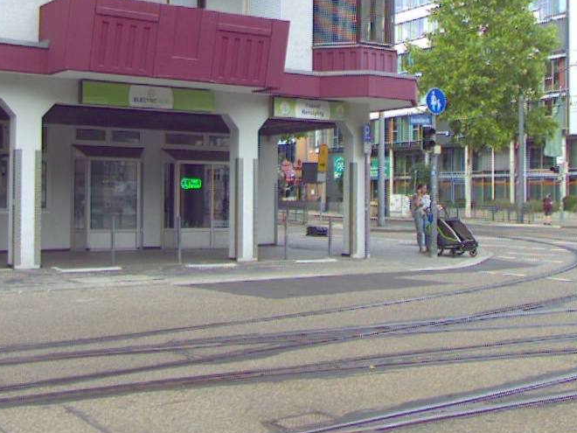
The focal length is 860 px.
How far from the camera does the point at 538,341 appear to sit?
8557 mm

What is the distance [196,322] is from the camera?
29.4 ft

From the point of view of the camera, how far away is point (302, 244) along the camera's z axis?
1974cm

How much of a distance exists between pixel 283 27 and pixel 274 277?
722 centimetres

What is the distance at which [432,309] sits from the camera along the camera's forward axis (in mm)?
10375

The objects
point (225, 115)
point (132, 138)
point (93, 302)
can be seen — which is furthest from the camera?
point (132, 138)

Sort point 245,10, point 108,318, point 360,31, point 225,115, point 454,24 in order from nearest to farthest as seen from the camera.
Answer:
point 108,318 → point 245,10 → point 225,115 → point 360,31 → point 454,24

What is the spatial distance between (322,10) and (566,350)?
12.8 m

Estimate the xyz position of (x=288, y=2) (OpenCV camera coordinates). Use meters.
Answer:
(-0.03, -4.48, 18.84)

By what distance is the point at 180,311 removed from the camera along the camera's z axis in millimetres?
9580

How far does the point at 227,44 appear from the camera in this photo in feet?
53.0

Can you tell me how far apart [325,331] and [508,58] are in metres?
43.4

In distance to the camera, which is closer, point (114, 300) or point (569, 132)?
point (114, 300)

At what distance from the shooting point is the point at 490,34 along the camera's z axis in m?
49.5

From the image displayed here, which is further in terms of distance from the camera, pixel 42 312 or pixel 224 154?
pixel 224 154

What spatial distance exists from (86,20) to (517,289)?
789 centimetres

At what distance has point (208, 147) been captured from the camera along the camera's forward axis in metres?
22.2

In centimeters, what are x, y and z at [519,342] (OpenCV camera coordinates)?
(204, 109, 839)

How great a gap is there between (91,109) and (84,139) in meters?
0.76

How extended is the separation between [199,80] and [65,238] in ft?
17.8

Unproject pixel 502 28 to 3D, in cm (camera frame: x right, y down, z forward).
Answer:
(1150, -1004, 4991)

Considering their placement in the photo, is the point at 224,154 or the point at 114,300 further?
the point at 224,154

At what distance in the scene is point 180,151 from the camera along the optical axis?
850 inches
